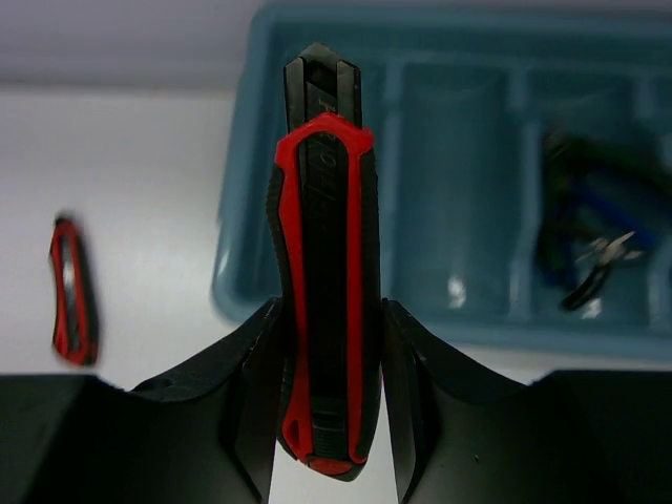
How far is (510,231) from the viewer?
37.0 cm

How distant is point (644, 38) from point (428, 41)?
0.622 feet

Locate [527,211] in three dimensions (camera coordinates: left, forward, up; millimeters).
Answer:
(-165, 347, 33)

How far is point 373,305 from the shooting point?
128 mm

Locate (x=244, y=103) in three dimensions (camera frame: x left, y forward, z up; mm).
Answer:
(76, 356, 127)

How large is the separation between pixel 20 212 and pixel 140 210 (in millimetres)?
130

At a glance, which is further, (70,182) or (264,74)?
(70,182)

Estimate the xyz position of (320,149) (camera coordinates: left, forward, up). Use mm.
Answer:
(3, 114, 28)

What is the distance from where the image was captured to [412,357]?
89 mm

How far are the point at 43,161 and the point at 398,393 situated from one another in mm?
498

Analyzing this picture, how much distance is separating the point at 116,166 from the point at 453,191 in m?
0.36

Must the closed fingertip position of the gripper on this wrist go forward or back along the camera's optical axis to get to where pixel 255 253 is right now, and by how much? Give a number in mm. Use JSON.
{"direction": "forward", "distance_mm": 210}

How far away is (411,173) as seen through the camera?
41.7cm

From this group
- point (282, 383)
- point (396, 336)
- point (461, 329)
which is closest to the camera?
point (396, 336)

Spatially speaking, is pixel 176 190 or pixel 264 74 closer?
pixel 264 74

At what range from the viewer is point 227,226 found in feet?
1.09

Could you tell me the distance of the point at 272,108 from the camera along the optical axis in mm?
389

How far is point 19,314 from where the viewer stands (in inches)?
16.26

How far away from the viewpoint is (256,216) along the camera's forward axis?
360 mm

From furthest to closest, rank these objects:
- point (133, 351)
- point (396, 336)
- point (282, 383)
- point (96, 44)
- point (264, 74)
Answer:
1. point (96, 44)
2. point (133, 351)
3. point (264, 74)
4. point (282, 383)
5. point (396, 336)

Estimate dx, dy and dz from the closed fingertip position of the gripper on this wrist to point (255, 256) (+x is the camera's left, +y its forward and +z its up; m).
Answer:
(0.066, 0.210, 0.015)

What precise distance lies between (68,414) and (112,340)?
426 millimetres

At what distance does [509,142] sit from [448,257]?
4.83 inches

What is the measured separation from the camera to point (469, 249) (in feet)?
1.32

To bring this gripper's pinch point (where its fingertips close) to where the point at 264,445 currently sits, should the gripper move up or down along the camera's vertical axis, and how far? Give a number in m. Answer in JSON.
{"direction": "down", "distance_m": 0.027}

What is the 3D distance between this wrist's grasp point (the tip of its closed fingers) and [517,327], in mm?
222

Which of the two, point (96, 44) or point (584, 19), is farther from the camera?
point (96, 44)
